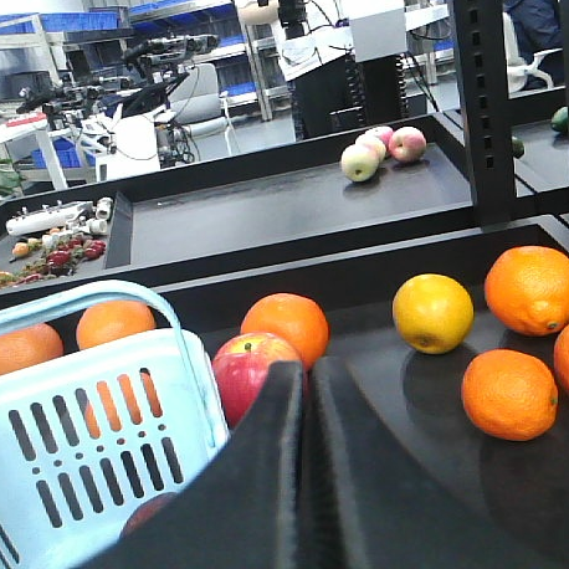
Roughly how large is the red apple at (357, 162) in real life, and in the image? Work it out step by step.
True size ≈ 8.0 cm
Endpoints: (342, 154), (375, 171)
Size in the image = √((375 - 342)² + (171 - 154)²) = 37 px
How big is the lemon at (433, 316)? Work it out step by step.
True size ≈ 8.2 cm
Endpoints: (433, 273), (433, 353)
Size in the image = 353 - 273 = 80 px
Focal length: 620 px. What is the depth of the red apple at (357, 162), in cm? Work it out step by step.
Distance = focal length · true size / size in the image = 620 · 8.0 / 37 = 134.1 cm
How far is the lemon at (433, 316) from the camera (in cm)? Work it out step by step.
Distance = focal length · true size / size in the image = 620 · 8.2 / 80 = 63.5 cm
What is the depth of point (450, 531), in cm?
6.4
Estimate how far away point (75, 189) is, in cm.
160.1
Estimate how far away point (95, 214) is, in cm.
151.5
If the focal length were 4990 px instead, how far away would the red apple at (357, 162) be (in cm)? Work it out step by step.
Distance = focal length · true size / size in the image = 4990 · 8.0 / 37 = 1078.9 cm
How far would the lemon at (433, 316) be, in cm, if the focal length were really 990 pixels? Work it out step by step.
Distance = focal length · true size / size in the image = 990 · 8.2 / 80 = 101.5 cm
